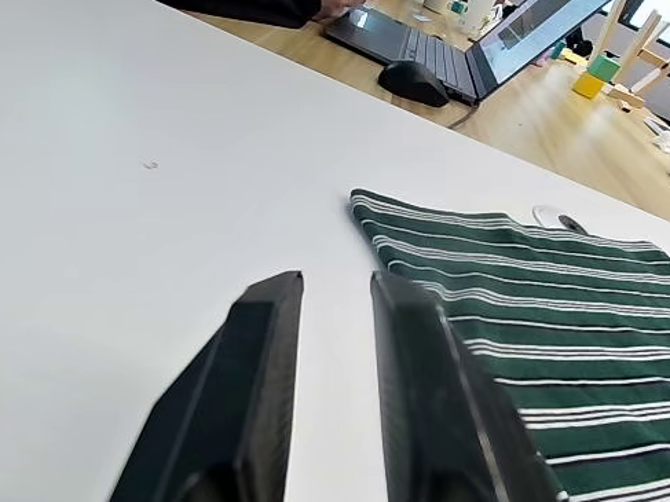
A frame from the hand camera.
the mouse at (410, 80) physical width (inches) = 1.6
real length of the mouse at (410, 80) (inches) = 3.2
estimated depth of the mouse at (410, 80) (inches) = 19.9
